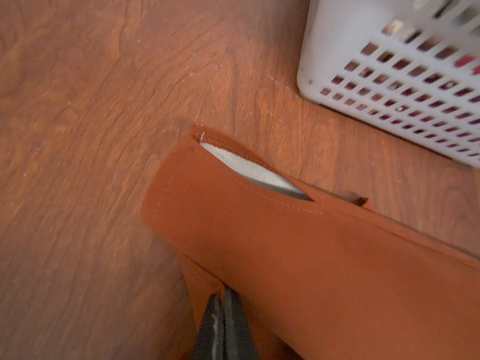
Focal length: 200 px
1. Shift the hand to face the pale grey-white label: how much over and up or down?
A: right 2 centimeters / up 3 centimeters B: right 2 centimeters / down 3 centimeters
A
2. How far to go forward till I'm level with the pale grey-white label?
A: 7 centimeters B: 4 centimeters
A
